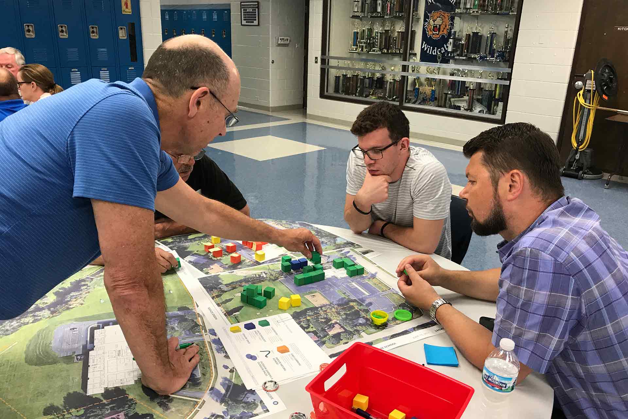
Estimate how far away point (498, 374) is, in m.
1.220
